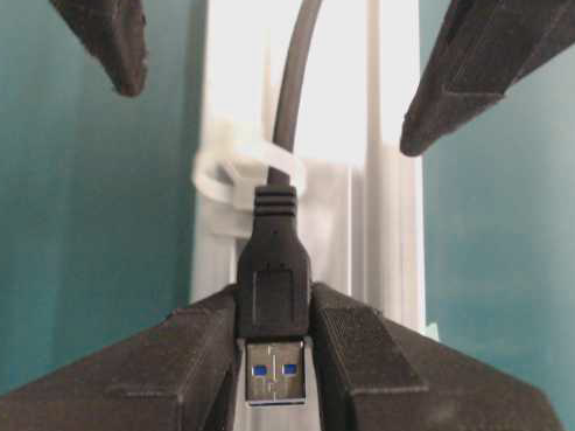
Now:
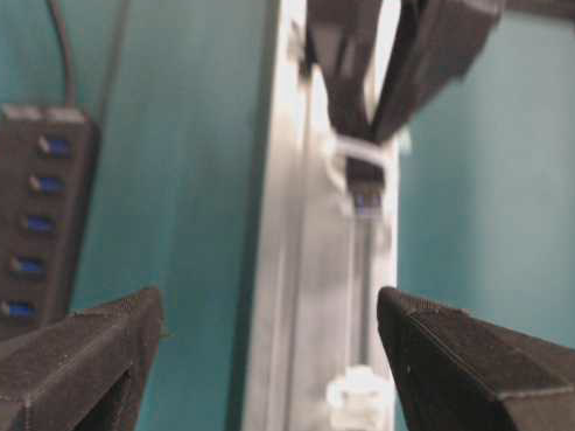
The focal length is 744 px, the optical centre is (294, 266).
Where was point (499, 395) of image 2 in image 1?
on the gripper
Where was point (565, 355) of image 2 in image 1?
on the gripper
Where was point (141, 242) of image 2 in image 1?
out of view
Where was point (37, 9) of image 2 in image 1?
out of view
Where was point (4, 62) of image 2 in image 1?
out of view
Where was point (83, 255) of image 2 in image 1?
out of view
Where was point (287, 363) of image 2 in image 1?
out of view
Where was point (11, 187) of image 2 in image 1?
out of view
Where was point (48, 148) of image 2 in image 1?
out of view
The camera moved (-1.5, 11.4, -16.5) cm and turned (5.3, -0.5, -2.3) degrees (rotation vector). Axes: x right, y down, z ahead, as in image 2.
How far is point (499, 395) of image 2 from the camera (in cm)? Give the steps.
Match in image 1: it moves with the camera, so can't triangulate
Depth ≈ 8.7 cm
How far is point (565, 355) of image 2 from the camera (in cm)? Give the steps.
Match in image 1: it moves with the camera, so can't triangulate
Depth ≈ 10.0 cm
